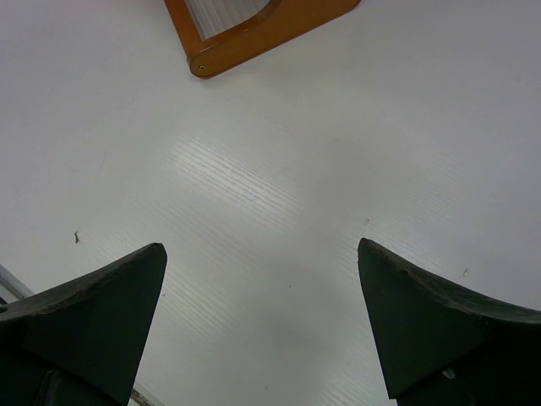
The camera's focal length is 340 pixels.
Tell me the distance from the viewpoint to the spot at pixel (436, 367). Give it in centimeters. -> 7.8 cm
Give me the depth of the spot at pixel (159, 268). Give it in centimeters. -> 14.0 cm
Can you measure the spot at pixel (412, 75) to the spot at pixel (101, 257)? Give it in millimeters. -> 353 mm
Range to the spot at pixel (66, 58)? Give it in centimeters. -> 38.9 cm
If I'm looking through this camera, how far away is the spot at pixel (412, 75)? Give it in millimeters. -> 319 mm
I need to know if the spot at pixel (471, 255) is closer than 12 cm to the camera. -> No
